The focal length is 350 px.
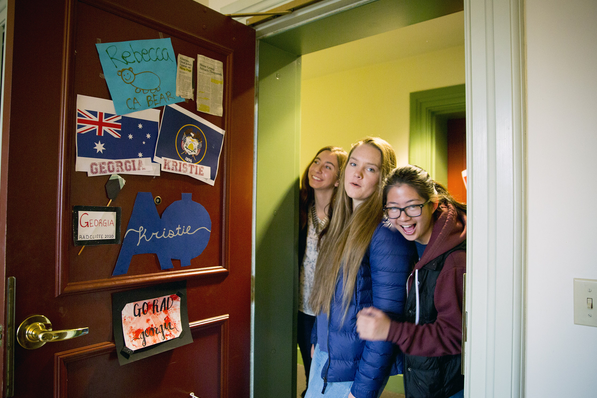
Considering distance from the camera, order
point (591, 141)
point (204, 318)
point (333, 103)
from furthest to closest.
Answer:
1. point (333, 103)
2. point (204, 318)
3. point (591, 141)

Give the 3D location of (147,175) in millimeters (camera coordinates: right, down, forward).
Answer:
(-478, -73, 1111)

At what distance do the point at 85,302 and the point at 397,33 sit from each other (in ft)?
8.21

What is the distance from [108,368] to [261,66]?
1.25 metres

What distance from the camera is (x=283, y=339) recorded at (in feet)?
5.32

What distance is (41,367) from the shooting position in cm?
89

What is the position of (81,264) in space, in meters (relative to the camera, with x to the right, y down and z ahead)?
(-0.61, 0.18, 0.97)

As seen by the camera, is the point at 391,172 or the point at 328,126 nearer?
the point at 391,172

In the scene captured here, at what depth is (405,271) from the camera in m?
1.28

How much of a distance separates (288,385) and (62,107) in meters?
1.45

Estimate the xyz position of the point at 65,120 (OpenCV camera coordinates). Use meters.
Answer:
(-0.62, -0.21, 0.93)

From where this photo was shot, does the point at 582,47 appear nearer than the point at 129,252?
Yes

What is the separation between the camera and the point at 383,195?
1.38 meters

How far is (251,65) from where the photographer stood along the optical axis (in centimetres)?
145

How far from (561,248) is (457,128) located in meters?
2.78

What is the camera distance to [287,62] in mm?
1651

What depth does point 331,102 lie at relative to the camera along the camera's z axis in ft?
11.4

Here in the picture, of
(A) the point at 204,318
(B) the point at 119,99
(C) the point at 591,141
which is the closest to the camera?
(C) the point at 591,141

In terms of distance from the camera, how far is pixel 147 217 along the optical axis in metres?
1.10

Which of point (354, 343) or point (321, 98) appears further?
point (321, 98)

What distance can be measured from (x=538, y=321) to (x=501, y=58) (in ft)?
2.08

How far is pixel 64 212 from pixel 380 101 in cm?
273

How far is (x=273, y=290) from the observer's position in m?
1.57
